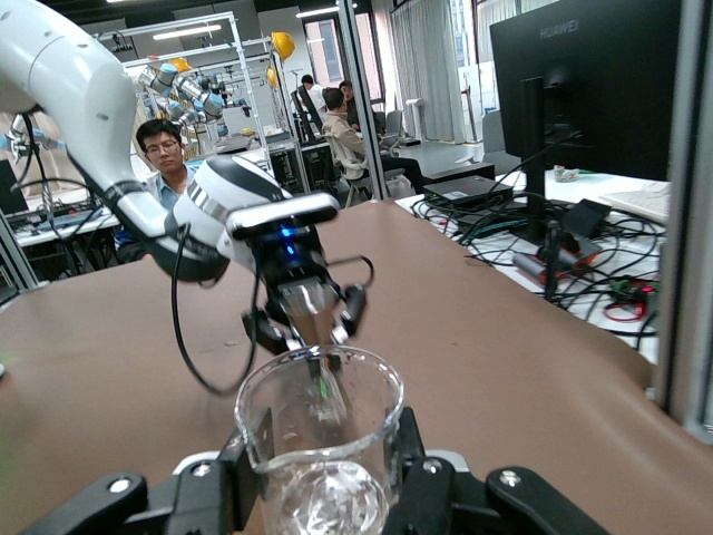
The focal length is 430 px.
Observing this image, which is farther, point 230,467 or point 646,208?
point 646,208

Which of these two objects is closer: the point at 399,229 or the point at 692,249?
the point at 692,249

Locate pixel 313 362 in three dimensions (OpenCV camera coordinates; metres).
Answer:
(-0.018, 0.036, 0.168)

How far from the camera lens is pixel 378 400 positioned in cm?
16.4

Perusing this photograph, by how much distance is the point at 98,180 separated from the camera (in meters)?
0.509

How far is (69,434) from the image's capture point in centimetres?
60.4

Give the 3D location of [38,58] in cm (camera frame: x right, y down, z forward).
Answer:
(-36.6, -24.1, 48.9)

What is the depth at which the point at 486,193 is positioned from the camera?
1.178 meters

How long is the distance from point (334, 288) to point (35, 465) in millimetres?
491

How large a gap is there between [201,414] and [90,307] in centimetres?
68.1

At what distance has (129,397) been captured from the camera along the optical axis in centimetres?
66.2

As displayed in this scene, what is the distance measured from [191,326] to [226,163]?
0.503m

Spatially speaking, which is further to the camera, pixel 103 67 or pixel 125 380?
pixel 125 380

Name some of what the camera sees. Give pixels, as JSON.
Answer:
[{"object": "glass beaker", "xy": [321, 440]}]

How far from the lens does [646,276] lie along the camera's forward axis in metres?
0.693

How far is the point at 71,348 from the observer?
87.2cm

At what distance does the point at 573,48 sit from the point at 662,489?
74.9cm

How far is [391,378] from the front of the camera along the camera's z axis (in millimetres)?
152
